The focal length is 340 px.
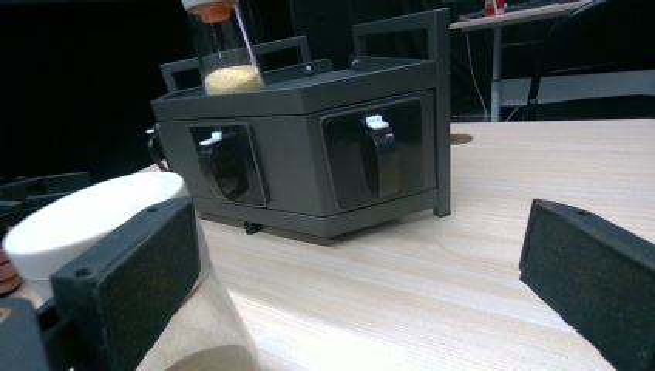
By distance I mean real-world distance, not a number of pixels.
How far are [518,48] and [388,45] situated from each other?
70.9cm

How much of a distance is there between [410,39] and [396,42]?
8.7cm

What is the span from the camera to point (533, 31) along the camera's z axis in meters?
1.659

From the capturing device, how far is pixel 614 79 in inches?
60.86

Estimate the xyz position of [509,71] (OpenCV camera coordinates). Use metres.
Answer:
(0.986, -0.620, 1.800)

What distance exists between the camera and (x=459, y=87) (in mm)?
2104

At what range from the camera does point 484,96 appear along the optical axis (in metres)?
2.024

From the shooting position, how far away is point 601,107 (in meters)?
1.105

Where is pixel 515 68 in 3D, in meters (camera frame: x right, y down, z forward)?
(1.007, -0.629, 1.778)

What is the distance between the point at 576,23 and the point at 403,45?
4.722 feet

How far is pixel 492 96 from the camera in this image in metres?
1.835

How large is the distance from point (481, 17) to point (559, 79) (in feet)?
1.688

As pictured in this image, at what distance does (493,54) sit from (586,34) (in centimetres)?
115.6

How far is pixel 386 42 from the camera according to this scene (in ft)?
6.668

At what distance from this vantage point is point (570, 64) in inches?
34.79

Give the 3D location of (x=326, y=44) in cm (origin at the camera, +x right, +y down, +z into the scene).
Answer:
(0.3, -74.8, 175.5)

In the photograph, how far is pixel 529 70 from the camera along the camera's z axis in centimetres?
174.7
